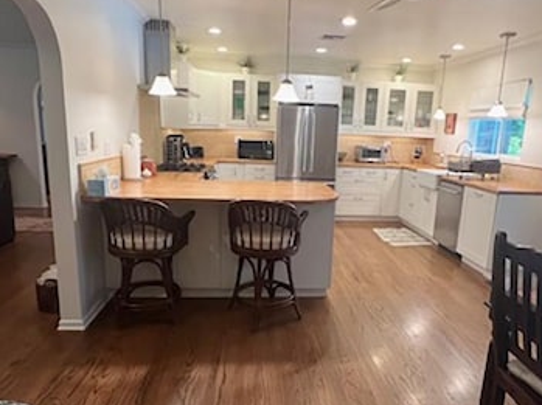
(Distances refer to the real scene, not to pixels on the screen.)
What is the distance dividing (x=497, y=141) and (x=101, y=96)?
435cm

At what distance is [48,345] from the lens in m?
2.74

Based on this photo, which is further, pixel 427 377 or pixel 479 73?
pixel 479 73

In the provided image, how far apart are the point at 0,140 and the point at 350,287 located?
5.32m

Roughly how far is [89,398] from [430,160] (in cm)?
592

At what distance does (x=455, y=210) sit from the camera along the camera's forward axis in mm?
4629

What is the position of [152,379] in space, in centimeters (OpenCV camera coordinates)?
(-65, 99, 238)

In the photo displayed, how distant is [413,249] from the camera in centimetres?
505

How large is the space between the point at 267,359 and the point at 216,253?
1075 millimetres

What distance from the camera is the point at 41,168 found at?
626 centimetres

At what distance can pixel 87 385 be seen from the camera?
2324 mm

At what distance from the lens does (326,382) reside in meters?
2.36

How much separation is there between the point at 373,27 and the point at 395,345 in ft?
10.3

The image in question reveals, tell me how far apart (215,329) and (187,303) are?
1.71ft

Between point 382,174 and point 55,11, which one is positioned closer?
point 55,11

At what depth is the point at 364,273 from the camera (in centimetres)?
415

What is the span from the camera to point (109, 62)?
350cm

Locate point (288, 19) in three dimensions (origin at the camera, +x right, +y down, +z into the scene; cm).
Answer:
(18, -177, 415)

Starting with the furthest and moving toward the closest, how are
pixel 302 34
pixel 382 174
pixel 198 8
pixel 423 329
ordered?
1. pixel 382 174
2. pixel 302 34
3. pixel 198 8
4. pixel 423 329

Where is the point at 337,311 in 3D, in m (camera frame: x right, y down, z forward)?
(0.54, 0.86, 3.29)

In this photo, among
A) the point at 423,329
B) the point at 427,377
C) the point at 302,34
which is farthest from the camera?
the point at 302,34

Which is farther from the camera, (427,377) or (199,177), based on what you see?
(199,177)

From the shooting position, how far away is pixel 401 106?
6490 millimetres
